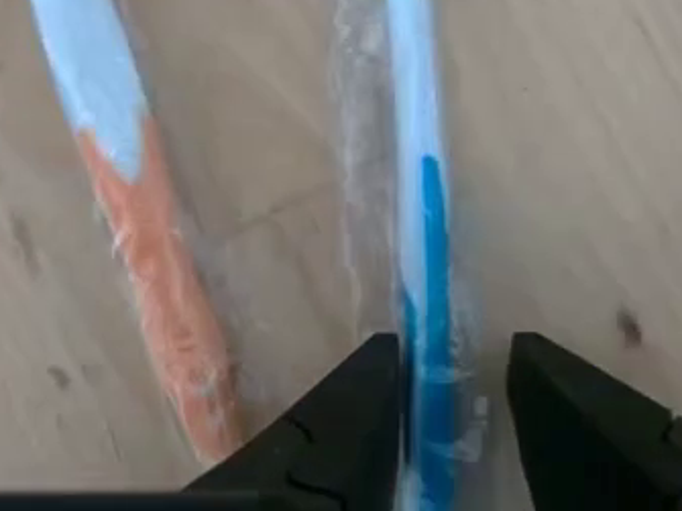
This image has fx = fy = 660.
How far back from the lens is the point at column 72, row 100? That's 0.124 m.
How far back from the lens is the point at column 245, row 125? That's 0.118 m.
How far back from the lens is the point at column 457, row 334? That's 0.107 m.
How far back from the lens is the point at column 658, row 300? That's 0.102 m.
How far back from the lens is the point at column 619, row 190? That's 0.105 m.
How far back from the lens is the point at column 255, row 298? That's 0.114 m.
